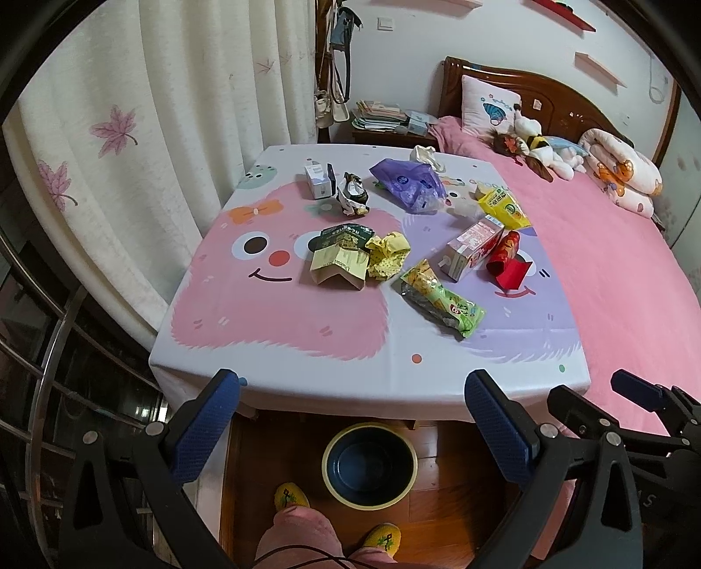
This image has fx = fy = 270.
The distance between the lens and the red packet located at x=508, y=263 is 36.1 cm.
The range from the camera to the green-beige box located at x=340, y=260 is 33.8 cm.
The segment joining the green snack wrapper located at x=443, y=302 and the red packet located at x=508, y=263 has a length of 14.0 cm.
The purple bag located at x=409, y=184 is at a depth of 47.9 cm.
Looking at the small white box located at x=320, y=179 and the pink-white carton located at x=471, y=249, the camera sits closer to the pink-white carton.
The camera is separated from the green snack wrapper located at x=443, y=302 by 32.9 cm.
The photo places the yellow crumpled wrapper located at x=386, y=254 at a depth of 36.2 cm.
